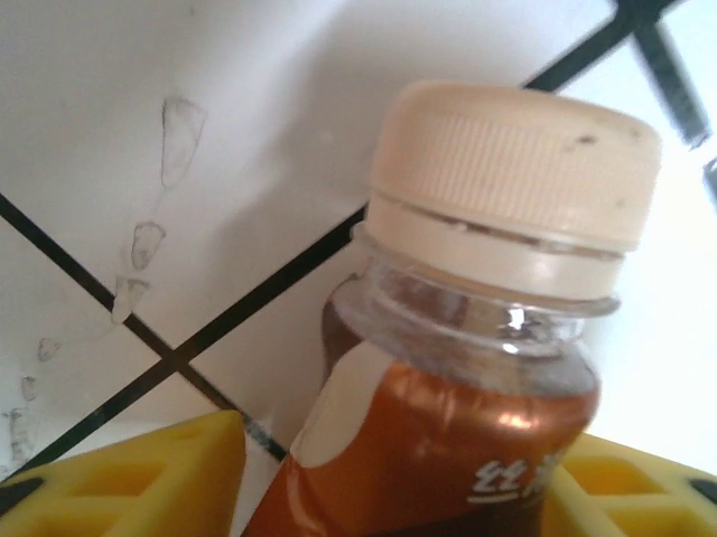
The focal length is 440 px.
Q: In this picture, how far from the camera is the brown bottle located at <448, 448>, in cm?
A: 5.4 cm, roughly.
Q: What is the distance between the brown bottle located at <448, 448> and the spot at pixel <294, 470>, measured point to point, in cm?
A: I get 2.4 cm.
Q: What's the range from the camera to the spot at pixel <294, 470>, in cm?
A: Somewhere near 6.4 cm.
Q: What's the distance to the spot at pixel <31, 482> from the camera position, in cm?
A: I'd estimate 6.3 cm.
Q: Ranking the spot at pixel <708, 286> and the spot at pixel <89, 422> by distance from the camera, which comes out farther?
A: Probably the spot at pixel <89, 422>.
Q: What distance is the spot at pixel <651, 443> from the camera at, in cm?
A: Looks like 9.4 cm.
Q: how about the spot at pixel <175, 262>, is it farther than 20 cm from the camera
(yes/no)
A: No.
